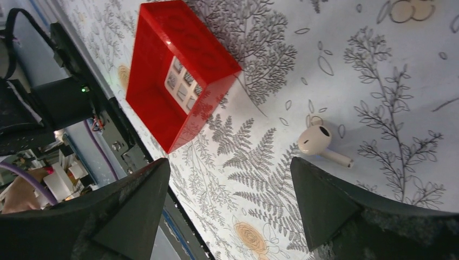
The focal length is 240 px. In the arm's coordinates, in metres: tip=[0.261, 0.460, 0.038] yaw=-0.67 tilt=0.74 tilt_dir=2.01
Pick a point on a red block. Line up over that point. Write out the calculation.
Red block: pixel (174, 108)
Where the gripper would land: (258, 139)
Error right in the image ≈ -0.090 m
Error up in the image ≈ -0.002 m
Image right, in the arm's axes = (cos(yaw), sin(yaw)) = (cos(-0.67), sin(-0.67)) = (0.784, -0.621)
Image up, in the arm's axes = (-sin(yaw), cos(yaw)) = (0.621, 0.784)
Move = error right × image right + error up × image up = -0.090 × (0.784, -0.621) + (-0.002) × (0.621, 0.784) = (-0.072, 0.054) m
Goal = tip + move = (0.261, 0.460) + (-0.072, 0.054) = (0.189, 0.514) m
Length of the move = √((-0.072)² + 0.054²) = 0.090 m
Lined up already (within 0.02 m)? 0.090 ≥ 0.02, so no
